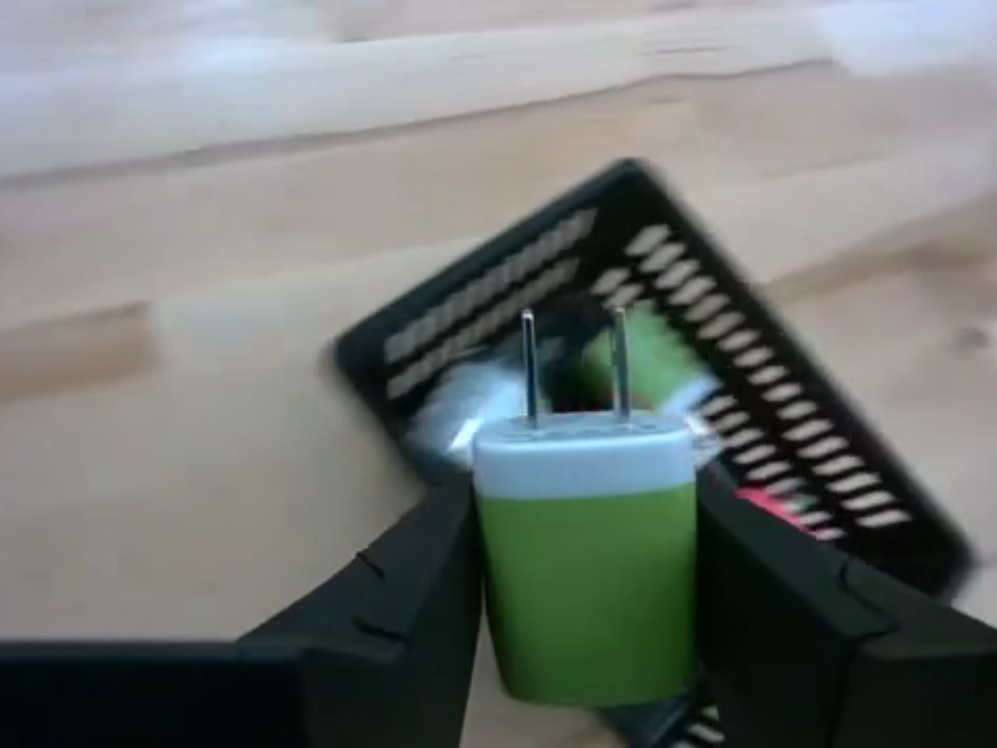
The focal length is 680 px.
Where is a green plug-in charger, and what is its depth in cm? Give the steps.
Position in the image: (584, 474)
Opposite edges: (480, 508), (694, 508)
Size in pixels = 694 - 480 = 214 px
Real size ≈ 2.8 cm
Distance from the camera = focal length * real size / size in pixels = 680 * 2.8 / 214 = 8.9 cm
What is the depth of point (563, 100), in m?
0.269
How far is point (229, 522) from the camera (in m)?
0.189
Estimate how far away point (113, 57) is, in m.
0.223
